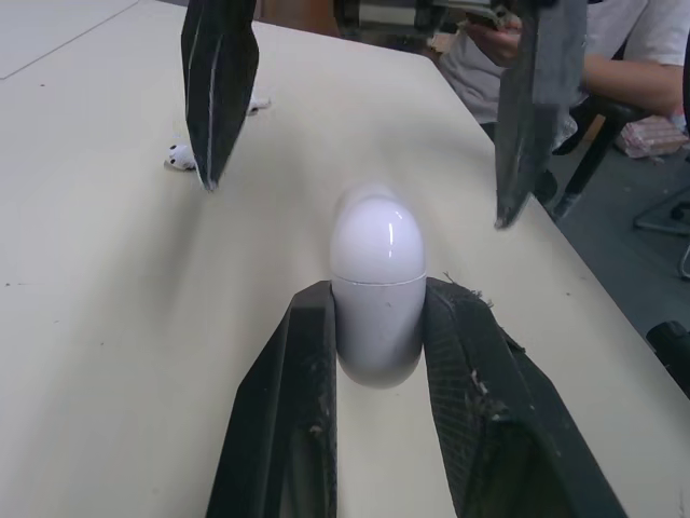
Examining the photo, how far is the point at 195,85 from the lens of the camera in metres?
0.12

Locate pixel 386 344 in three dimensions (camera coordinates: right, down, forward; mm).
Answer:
(8, 17, 83)

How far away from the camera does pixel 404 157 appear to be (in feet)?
1.15

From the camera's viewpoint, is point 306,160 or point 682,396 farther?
point 306,160

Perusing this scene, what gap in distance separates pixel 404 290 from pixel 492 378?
25 millimetres

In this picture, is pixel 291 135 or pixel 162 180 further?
pixel 291 135

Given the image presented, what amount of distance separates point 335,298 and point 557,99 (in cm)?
7.7

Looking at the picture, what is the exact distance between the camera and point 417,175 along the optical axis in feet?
1.08

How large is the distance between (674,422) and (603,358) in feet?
0.12

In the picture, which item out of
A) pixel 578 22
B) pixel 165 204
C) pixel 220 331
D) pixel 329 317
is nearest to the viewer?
pixel 329 317

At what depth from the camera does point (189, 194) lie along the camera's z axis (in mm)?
245

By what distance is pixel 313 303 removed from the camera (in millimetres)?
77

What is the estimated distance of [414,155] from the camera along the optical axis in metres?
0.35

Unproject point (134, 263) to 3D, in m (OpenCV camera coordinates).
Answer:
(-0.099, 0.002, 0.195)

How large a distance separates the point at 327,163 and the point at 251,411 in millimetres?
265

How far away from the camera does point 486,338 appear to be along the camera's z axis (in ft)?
0.23

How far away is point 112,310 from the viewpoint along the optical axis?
0.17 meters
